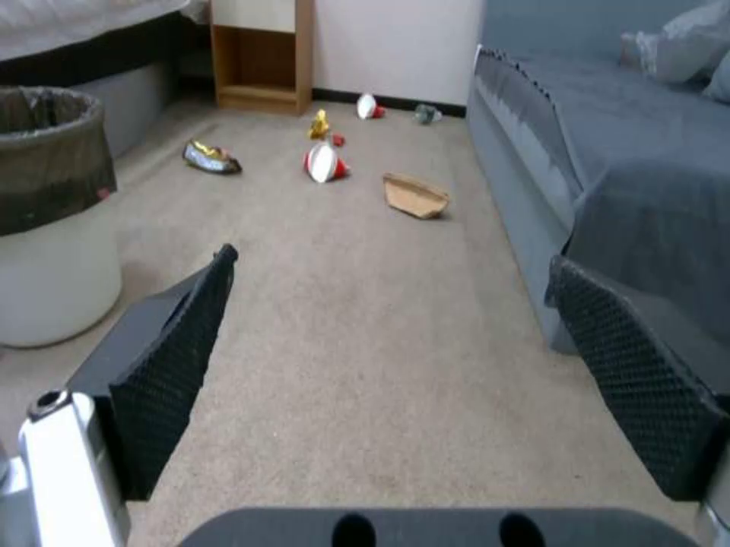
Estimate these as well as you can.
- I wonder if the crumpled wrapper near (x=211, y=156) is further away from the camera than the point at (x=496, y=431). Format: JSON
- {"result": true}
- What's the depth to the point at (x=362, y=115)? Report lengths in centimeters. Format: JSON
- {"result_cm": 175.7}
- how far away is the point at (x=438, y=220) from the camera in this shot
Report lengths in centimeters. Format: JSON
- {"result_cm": 101.9}
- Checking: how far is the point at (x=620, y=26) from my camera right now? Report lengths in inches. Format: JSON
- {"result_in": 58.1}
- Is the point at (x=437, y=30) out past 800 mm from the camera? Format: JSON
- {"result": true}
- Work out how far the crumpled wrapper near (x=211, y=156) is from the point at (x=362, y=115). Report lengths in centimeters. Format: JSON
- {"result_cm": 82.2}
